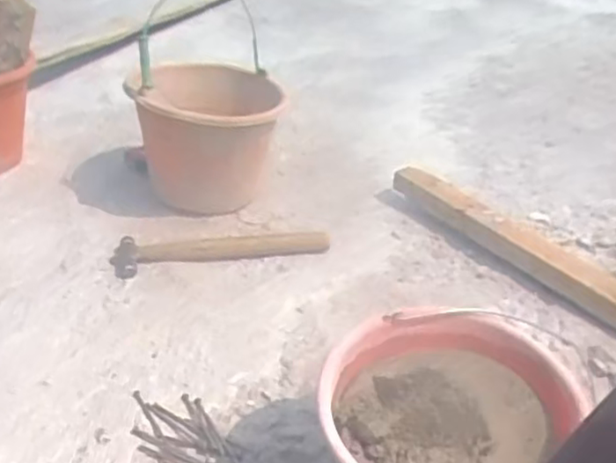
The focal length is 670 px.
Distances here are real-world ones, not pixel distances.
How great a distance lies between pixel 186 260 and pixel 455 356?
1.618ft

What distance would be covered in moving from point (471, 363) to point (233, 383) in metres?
0.29

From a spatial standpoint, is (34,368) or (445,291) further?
(445,291)

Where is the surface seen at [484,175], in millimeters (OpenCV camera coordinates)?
(337, -107, 1315)

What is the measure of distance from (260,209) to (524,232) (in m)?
0.45

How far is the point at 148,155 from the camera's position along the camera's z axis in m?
1.23

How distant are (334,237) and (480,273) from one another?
0.24 metres

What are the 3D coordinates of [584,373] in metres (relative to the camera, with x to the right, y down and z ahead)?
(0.363, 0.188, 0.906)

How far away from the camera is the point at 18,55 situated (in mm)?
1166

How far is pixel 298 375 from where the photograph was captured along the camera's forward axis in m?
0.85

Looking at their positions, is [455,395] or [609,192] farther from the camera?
[609,192]

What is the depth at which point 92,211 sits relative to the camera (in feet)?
4.00

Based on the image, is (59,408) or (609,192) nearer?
(59,408)

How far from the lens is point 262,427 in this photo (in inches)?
30.32

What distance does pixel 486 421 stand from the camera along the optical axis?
660 millimetres

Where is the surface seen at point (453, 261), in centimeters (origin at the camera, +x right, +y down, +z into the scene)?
(23.1, 4.9, 108.5)

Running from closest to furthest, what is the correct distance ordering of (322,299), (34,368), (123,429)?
(123,429)
(34,368)
(322,299)

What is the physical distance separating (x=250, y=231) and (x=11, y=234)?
432 mm

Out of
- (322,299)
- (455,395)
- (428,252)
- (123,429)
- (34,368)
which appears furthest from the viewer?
(428,252)

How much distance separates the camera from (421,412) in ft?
2.20

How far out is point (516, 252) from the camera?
3.481 ft

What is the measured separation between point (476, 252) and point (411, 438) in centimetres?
49.7

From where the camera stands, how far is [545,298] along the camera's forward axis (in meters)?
1.02
